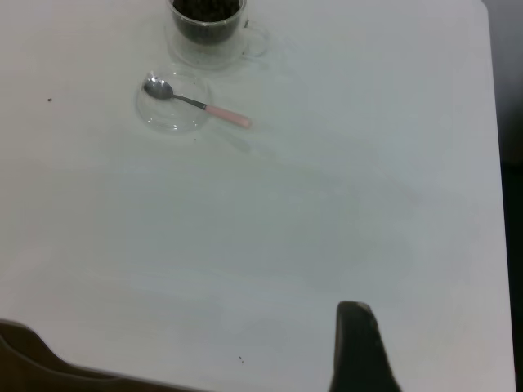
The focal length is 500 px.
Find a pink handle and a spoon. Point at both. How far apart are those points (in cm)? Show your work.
Pink handle: at (237, 118), depth ≈ 56.6 cm
Spoon: at (157, 87), depth ≈ 57.2 cm
Offset in the image plane ≈ 9.9 cm
Depth offset = 57.2 - 56.6 = 0.6 cm
Straight-line distance = sqrt(offset in the image plane^2 + depth offset^2) = sqrt(9.9^2 + 0.6^2) = 9.9 cm
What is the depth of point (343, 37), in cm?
64.5
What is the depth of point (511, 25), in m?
0.783
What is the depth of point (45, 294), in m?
0.455
